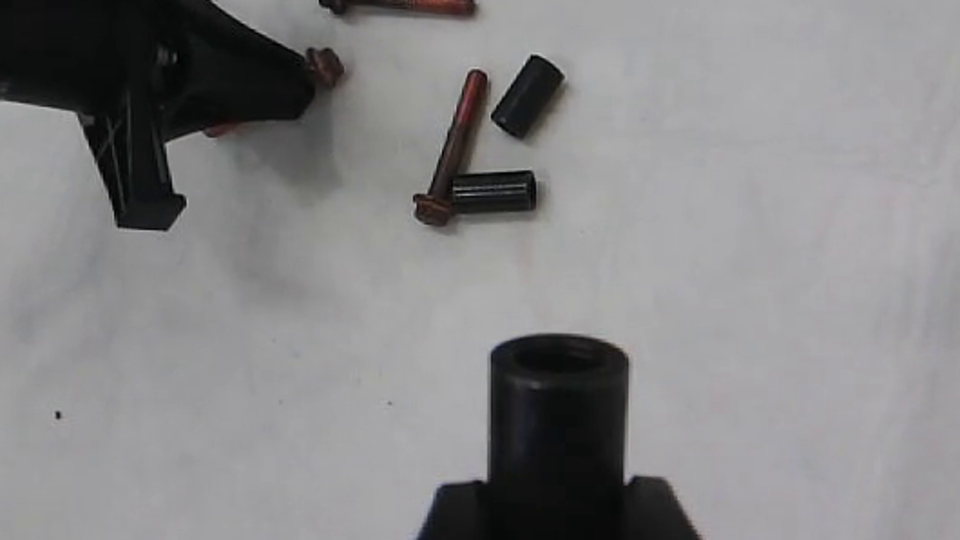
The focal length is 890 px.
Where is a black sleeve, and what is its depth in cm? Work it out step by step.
Pixel: (558, 441)
Opposite edges: (488, 480), (624, 484)
Span in pixels = sqrt((624 - 488)^2 + (484 - 480)^2) = 136 px
Real span ≈ 1.7 cm
Distance = focal length * real span / span in pixels = 890 * 1.7 / 136 = 11.1 cm
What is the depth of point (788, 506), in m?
0.348
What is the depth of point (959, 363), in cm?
34.4
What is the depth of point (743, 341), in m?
0.364
